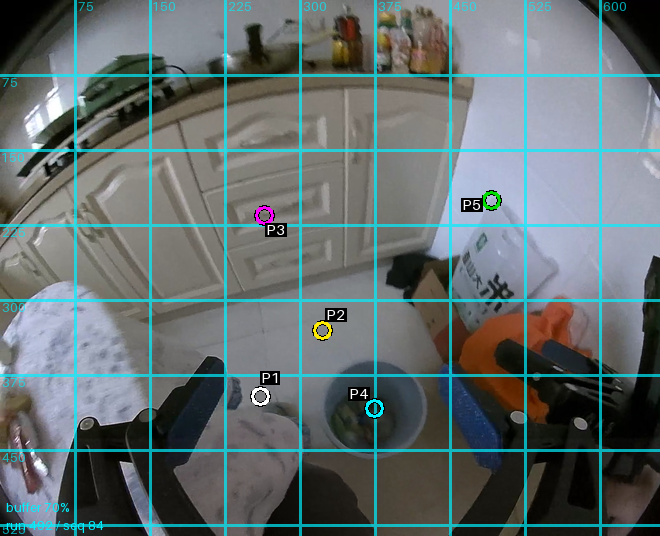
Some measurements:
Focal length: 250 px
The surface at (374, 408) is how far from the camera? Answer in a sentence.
It's roughly 27.0 inches from the lens.
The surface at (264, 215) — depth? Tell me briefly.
Around 25.4 inches.
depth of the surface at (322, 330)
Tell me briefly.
Maybe 36.2 inches.
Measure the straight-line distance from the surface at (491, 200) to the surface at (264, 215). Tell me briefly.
Straight line: 25.0 inches.
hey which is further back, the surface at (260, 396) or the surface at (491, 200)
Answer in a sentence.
My answer is the surface at (260, 396).
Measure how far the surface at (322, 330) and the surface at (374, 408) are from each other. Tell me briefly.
Around 13.6 inches, point to point.
